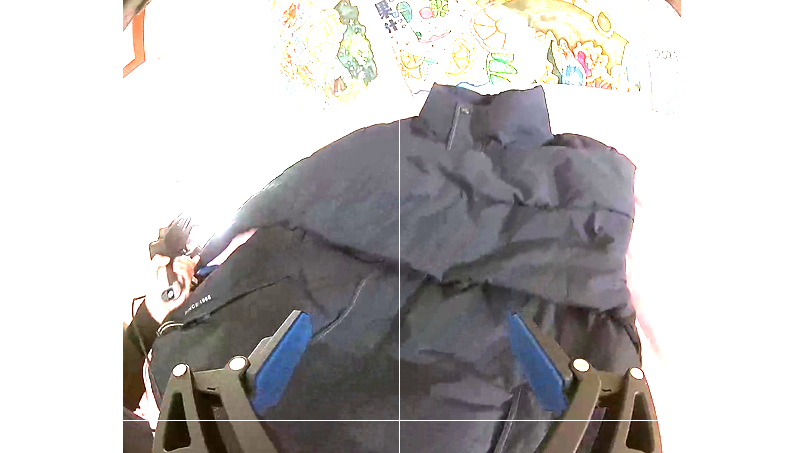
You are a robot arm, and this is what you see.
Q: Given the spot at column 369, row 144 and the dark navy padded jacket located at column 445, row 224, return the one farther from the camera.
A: spot at column 369, row 144
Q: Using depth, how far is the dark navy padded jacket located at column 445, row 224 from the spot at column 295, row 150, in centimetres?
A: 99.9
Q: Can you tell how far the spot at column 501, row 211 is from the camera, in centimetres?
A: 25.0
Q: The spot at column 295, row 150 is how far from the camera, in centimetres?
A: 102.0
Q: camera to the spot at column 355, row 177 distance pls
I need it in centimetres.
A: 37.8
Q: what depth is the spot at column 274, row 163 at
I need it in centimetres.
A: 126.1
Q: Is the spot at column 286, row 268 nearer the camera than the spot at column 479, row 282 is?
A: No.
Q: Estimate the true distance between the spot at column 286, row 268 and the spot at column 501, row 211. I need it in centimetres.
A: 28.4
